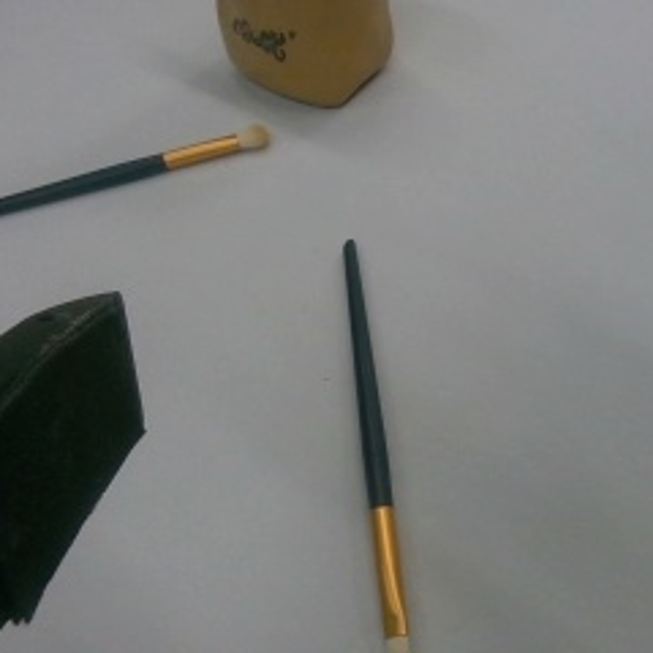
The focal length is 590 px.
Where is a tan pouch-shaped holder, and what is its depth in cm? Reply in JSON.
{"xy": [306, 47], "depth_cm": 26.3}
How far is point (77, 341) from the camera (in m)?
0.074
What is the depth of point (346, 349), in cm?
21.5
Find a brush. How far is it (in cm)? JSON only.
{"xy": [251, 140], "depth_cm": 27.2}
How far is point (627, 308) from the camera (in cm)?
21.9
